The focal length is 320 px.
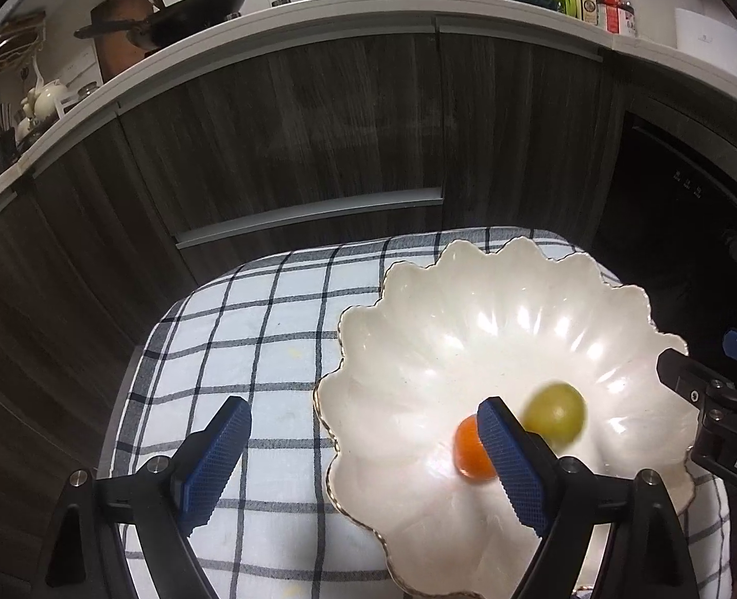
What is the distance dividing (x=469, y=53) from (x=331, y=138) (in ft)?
0.96

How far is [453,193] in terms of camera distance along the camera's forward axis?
0.60 m

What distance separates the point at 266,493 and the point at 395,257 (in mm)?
277

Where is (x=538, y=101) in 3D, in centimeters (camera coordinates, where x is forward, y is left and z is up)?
(44.6, -32.1, 37.9)

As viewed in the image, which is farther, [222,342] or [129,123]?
[129,123]

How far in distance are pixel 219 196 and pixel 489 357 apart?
0.56 metres

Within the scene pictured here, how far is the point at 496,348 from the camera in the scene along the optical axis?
0.26m

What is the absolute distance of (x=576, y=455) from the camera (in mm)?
178

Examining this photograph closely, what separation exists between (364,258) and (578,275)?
0.23 m

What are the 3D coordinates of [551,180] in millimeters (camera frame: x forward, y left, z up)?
(570, -397, 263)

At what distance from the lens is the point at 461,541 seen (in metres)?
0.15

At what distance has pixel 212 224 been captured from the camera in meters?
0.60

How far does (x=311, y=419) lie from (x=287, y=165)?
0.46m

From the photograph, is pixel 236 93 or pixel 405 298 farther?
pixel 236 93

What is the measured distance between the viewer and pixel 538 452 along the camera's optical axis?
71 millimetres

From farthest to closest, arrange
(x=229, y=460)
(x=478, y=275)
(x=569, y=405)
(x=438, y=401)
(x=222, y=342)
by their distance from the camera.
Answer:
(x=222, y=342) → (x=478, y=275) → (x=438, y=401) → (x=569, y=405) → (x=229, y=460)

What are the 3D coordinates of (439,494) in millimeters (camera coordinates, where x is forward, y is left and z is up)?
(180, -49, -131)

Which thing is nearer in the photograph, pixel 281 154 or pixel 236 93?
pixel 236 93

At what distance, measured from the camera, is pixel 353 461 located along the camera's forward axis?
170 millimetres

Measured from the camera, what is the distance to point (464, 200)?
0.61 metres

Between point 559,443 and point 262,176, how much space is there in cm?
59.2

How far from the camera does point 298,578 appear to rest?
0.485 feet

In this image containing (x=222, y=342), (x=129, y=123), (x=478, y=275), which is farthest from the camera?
(x=129, y=123)
